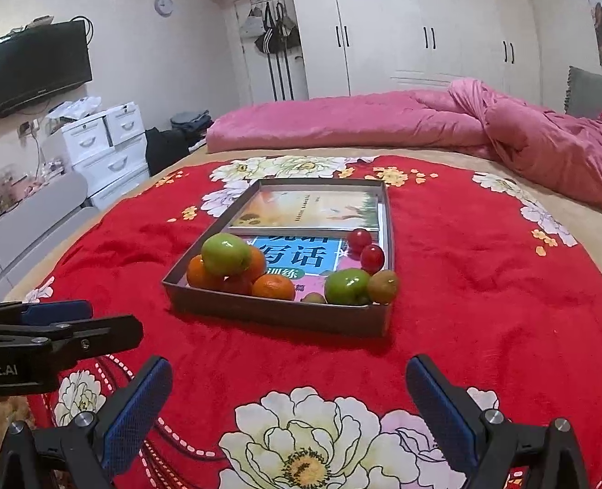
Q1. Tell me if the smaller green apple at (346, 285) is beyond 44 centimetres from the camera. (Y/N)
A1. N.

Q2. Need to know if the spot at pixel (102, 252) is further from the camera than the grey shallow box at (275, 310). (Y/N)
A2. Y.

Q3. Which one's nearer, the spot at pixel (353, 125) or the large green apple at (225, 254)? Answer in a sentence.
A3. Of the large green apple at (225, 254) and the spot at pixel (353, 125), the one nearer the lens is the large green apple at (225, 254).

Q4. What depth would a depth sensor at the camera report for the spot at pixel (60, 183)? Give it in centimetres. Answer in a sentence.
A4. The spot at pixel (60, 183) is at a depth of 93.3 centimetres.

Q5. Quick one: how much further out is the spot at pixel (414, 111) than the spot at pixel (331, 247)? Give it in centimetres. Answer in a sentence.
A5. From the viewpoint, the spot at pixel (414, 111) is farther than the spot at pixel (331, 247) by approximately 42.2 centimetres.

